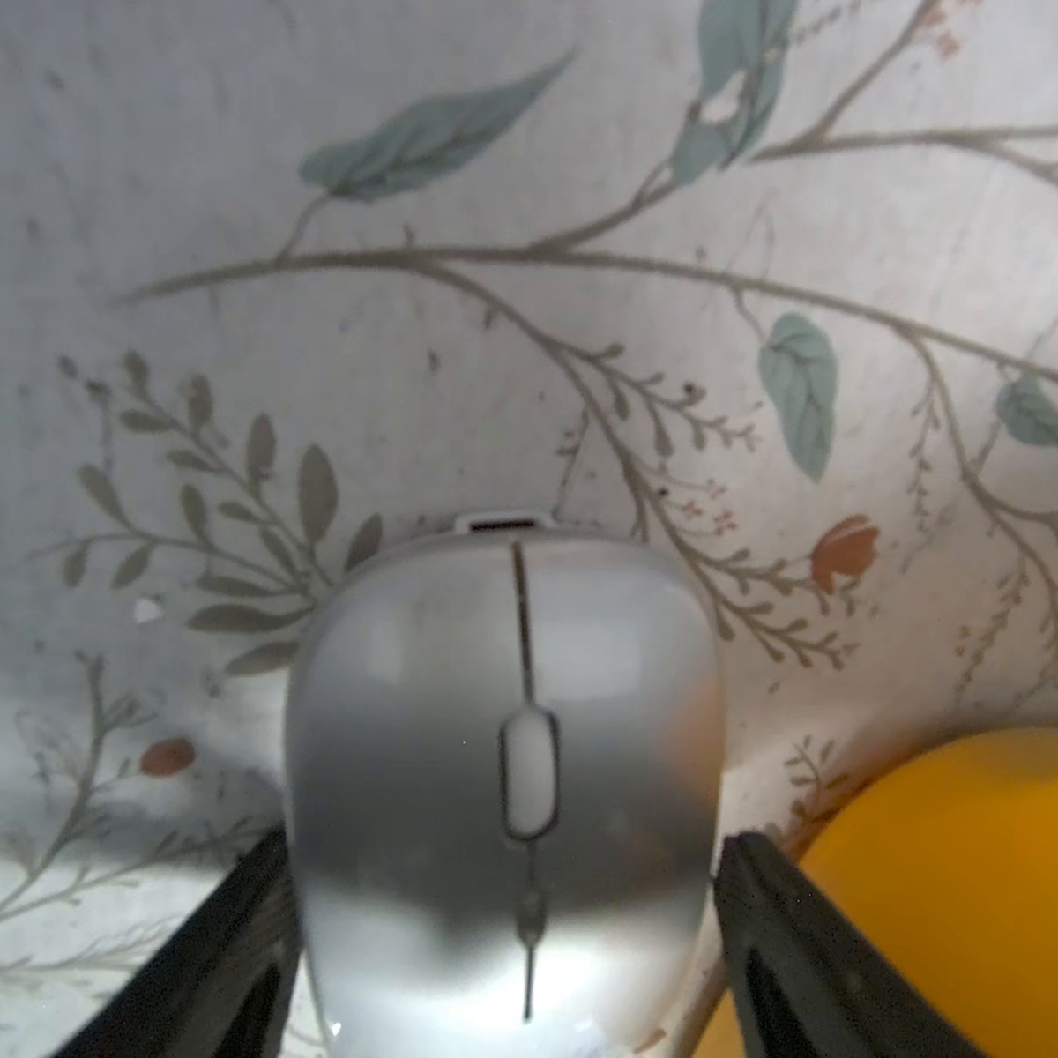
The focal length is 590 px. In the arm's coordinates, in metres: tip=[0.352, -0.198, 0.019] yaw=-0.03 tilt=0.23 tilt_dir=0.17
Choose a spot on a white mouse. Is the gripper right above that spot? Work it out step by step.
White mouse: at (502, 736)
Where the gripper would land: (503, 863)
Error right in the image ≈ -0.002 m
Error up in the image ≈ 0.032 m
Image right, in the arm's axes = (cos(yaw), sin(yaw)) = (cos(-0.03), sin(-0.03)) = (1.000, -0.030)
Image up, in the arm's axes = (-sin(yaw), cos(yaw)) = (0.030, 1.000)
Move = error right × image right + error up × image up = -0.002 × (1.000, -0.030) + 0.032 × (0.030, 1.000) = (-0.001, 0.032) m
Goal = tip + move = (0.352, -0.198) + (-0.001, 0.032) = (0.351, -0.166) m
Distance to move = √((-0.001)² + 0.032²) = 0.032 m
Lined up (within 0.02 m)? 0.032 ≥ 0.02, so no
